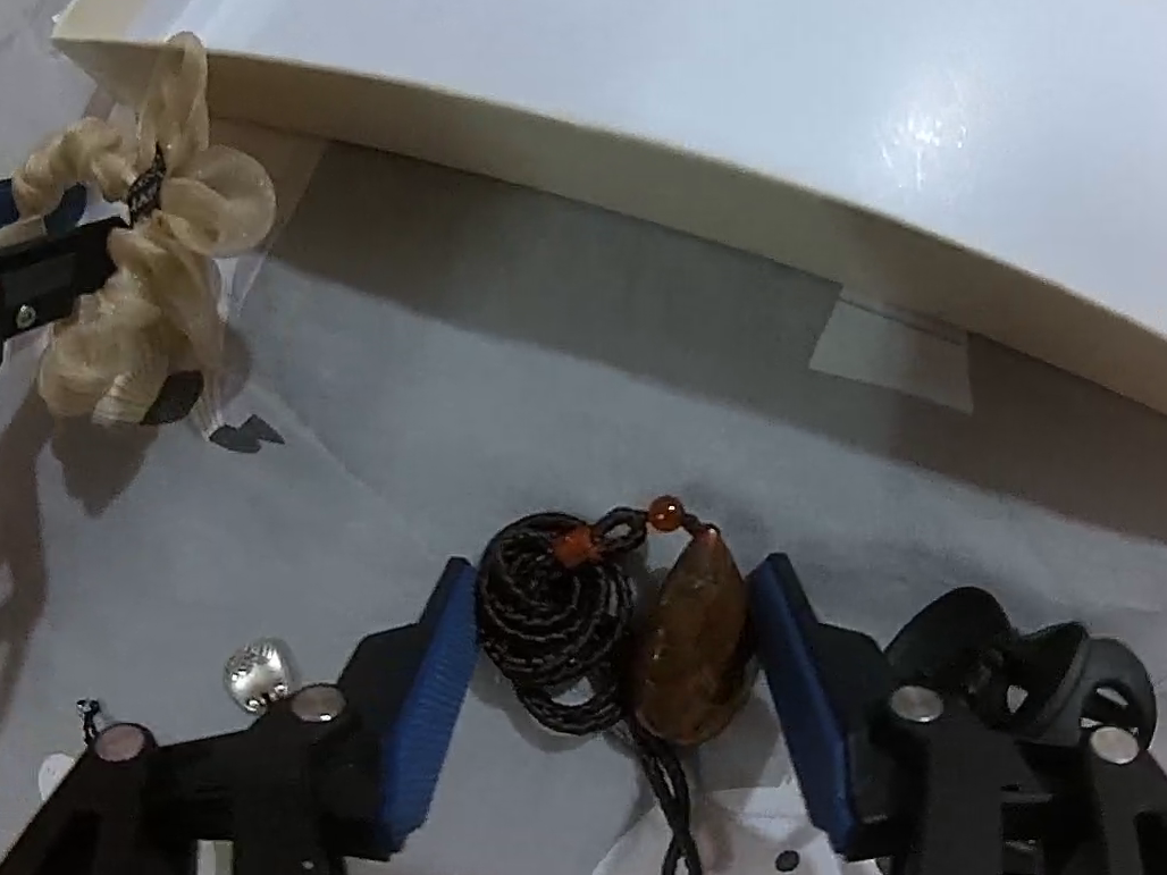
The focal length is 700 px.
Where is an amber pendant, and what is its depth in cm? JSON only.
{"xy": [689, 670], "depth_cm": 11.0}
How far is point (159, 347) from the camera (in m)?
0.12
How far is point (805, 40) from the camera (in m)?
0.15
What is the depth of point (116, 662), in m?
0.12
